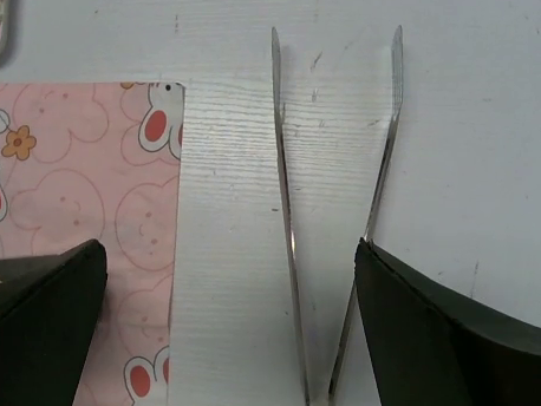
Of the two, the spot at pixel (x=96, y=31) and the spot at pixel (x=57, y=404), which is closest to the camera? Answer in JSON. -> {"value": "spot at pixel (x=57, y=404)"}
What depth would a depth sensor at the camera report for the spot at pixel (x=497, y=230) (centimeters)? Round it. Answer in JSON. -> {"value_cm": 32}
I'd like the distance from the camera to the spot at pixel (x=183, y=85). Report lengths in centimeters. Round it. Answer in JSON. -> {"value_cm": 34}
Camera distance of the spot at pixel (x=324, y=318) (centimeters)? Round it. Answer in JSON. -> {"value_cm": 33}
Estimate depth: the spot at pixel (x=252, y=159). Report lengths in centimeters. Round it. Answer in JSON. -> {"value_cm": 33}
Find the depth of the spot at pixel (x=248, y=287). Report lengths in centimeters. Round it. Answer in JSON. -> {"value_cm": 33}
